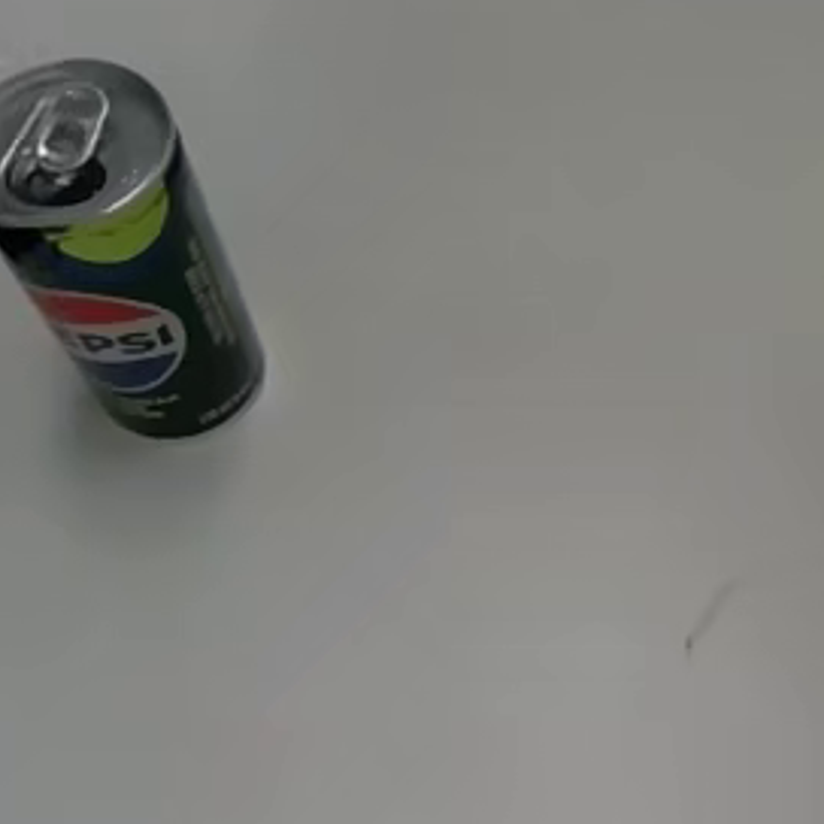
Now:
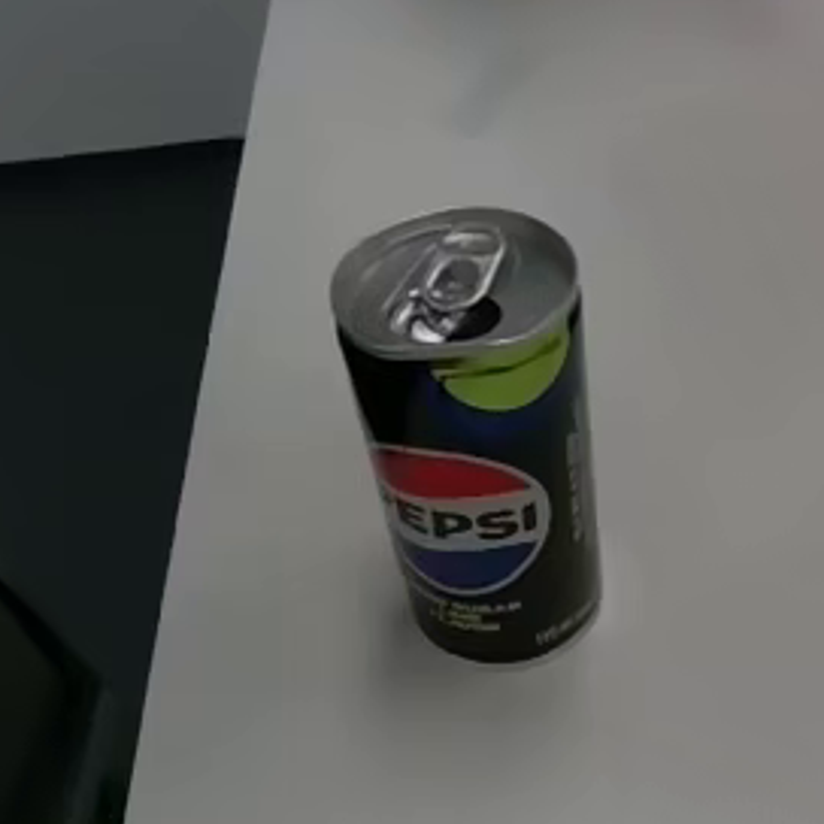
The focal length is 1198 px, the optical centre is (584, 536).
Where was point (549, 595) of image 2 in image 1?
[205, 384]
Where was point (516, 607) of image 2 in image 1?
[175, 398]
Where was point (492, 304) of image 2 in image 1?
[98, 164]
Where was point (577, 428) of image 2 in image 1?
[195, 261]
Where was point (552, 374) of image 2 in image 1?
[158, 227]
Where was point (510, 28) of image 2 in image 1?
out of view
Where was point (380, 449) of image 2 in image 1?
[26, 287]
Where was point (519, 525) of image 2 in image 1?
[157, 342]
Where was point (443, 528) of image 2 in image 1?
[92, 346]
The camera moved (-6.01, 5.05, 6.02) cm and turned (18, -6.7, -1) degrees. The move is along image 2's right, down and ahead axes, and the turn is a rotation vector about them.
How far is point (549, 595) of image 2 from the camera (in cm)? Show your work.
Match in image 1: (205, 384)
Lens distortion: small
Corrected for the turn = (205, 384) rotated by (-18, 6.7, 1) degrees = (352, 758)
Parallax in x = 352 - 549 = -197 px
Pixels from centre = 352 - 584 = -232 px
Depth = (focal length * move right - pixels from centre * move ahead) / parallax = (1198 * (-6.01) - (-232) * 6.02) / (-197) = (-7199.98 - (-1396.64)) / (-197) = -5803.34 / (-197) = 29.5 cm
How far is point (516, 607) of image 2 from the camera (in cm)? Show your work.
Match in image 1: (175, 398)
Lens distortion: small
Corrected for the turn = (175, 398) rotated by (-18, 6.7, 1) degrees = (322, 771)
Parallax in x = 322 - 516 = -194 px
Pixels from centre = 322 - 584 = -262 px
Depth = (focal length * move right - pixels from centre * move ahead) / parallax = (1198 * (-6.01) - (-262) * 6.02) / (-194) = (-7199.98 - (-1577.24)) / (-194) = -5622.74 / (-194) = 29.0 cm
